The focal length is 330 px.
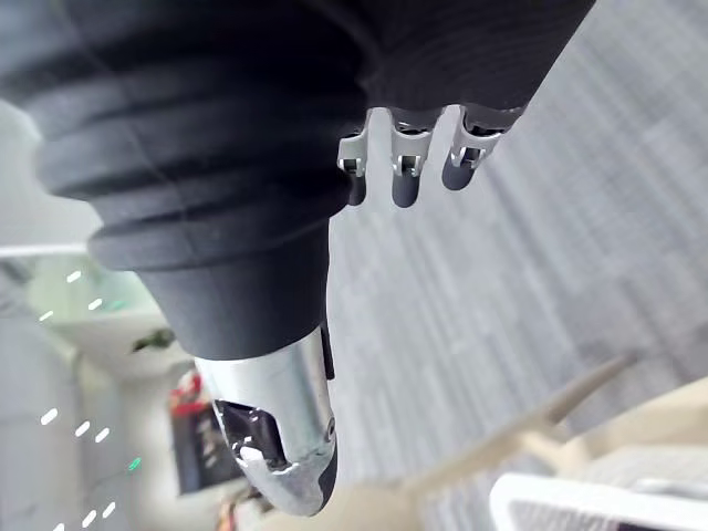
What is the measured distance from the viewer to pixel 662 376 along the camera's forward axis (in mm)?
596

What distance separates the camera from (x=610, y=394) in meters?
0.68

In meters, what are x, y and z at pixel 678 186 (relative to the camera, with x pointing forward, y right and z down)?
(0.549, 0.552, -0.150)

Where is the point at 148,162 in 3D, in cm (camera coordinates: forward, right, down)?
(4.9, -2.8, -1.7)

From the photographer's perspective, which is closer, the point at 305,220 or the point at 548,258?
the point at 305,220

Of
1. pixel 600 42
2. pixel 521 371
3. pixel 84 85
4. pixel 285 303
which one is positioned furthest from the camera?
pixel 521 371

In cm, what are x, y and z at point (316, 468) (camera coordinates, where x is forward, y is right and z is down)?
(9.0, -0.7, 5.1)

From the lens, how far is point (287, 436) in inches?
3.20

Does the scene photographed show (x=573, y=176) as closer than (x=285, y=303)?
No

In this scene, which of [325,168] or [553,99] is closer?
[325,168]

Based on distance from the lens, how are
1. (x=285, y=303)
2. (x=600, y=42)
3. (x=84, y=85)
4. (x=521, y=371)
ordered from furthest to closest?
(x=521, y=371) > (x=600, y=42) > (x=285, y=303) > (x=84, y=85)

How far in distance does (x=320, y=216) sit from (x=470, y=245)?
976 millimetres

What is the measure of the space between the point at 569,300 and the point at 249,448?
827 mm

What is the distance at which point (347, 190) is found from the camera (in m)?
0.07

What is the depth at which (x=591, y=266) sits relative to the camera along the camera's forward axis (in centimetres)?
68.3

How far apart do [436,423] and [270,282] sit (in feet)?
4.35

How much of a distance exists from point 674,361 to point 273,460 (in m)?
0.78

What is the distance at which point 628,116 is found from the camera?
601 millimetres

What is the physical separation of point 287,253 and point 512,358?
0.96 m

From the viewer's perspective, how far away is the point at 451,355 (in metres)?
1.10

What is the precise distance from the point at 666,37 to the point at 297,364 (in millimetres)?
830

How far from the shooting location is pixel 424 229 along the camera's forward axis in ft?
3.75

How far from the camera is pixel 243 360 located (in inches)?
2.73
